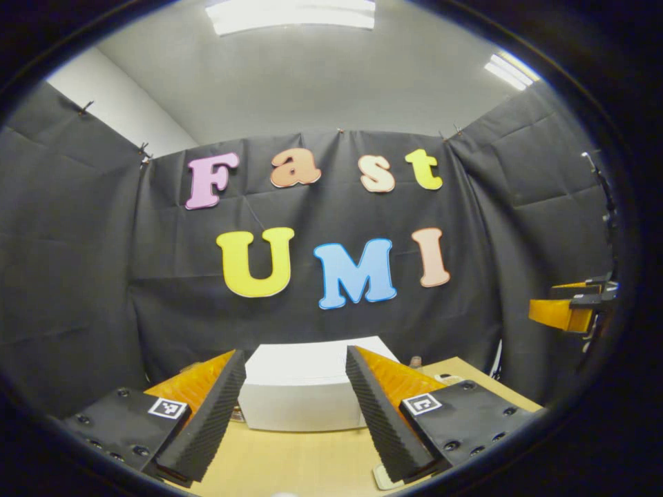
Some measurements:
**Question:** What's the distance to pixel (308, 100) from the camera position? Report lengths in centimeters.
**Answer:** 205.1 centimeters.

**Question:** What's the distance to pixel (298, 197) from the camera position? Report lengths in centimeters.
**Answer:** 105.8 centimeters.

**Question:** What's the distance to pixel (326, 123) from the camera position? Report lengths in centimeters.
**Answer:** 240.2 centimeters.

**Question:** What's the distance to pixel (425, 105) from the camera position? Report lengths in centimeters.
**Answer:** 197.4 centimeters.

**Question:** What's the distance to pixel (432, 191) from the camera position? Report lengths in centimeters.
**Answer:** 118.4 centimeters.

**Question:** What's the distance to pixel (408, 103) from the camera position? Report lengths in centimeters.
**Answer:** 200.5 centimeters.

